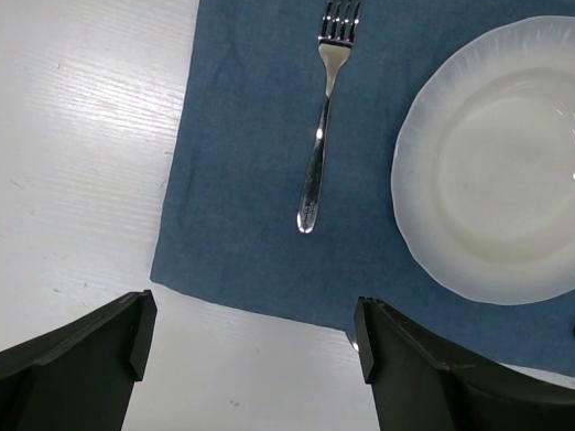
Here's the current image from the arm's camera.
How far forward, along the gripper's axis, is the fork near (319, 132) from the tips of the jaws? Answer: The along-axis distance from the fingertips to the fork near (319, 132) works out to 20.6 cm.
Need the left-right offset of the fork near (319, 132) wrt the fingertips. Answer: To line the gripper up with the fork near (319, 132), it needs to move 4.3 cm to the right.
